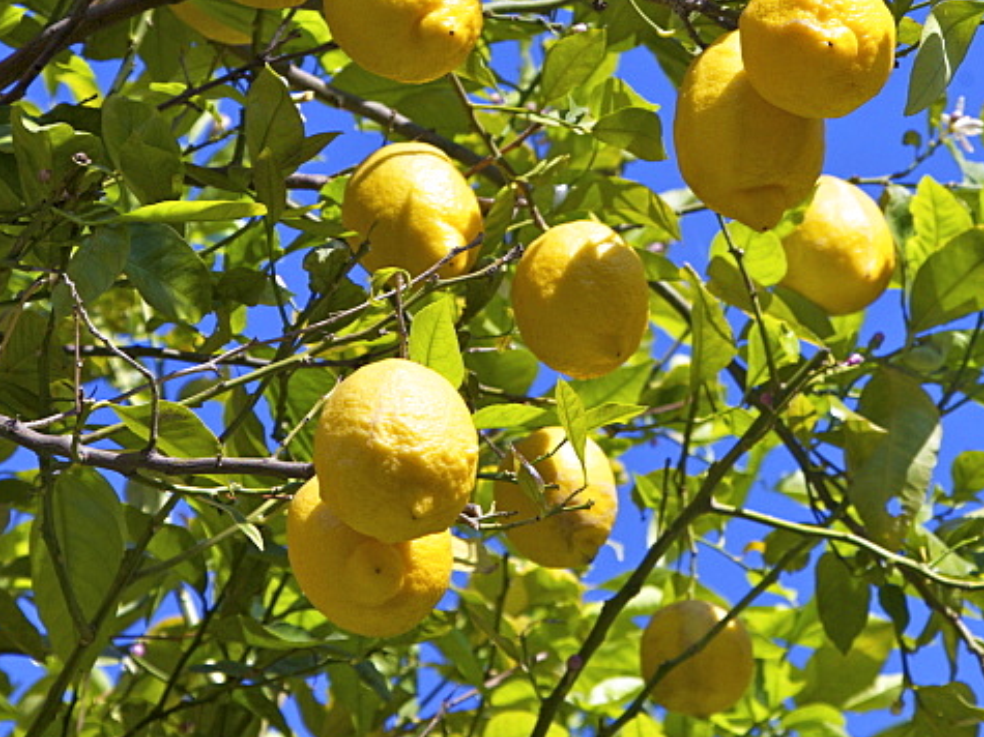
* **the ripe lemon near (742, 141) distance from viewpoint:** 123.0 cm
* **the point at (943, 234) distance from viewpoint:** 151.4 cm
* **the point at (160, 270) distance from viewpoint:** 125.5 cm
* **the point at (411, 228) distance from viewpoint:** 130.2 cm
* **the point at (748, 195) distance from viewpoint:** 124.7 cm
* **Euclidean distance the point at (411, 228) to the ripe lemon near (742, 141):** 16.3 cm
